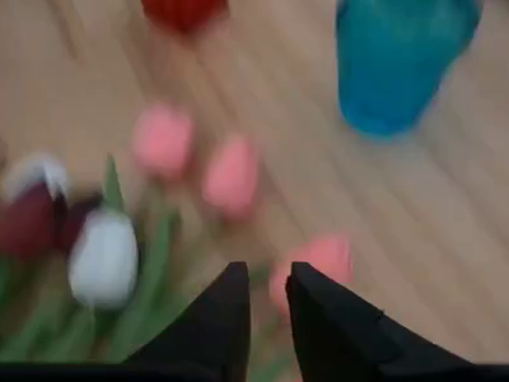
Input: Would shifting the red vase near (x=182, y=0) to the right, in the camera's view, reduce its clearance from the blue vase near (x=409, y=17)?
Output: yes
Input: Would the blue vase near (x=409, y=17) need a longer hook than the red vase near (x=182, y=0) to pull it in to the camera?
Output: no
Input: A rope from the camera is just long enough to reach the red vase near (x=182, y=0). Would it reach the blue vase near (x=409, y=17) too?
Output: yes
Input: Wiping the photo from its right edge toward its left edge, which gets reached sooner, the blue vase near (x=409, y=17) or the red vase near (x=182, y=0)?
Output: the blue vase
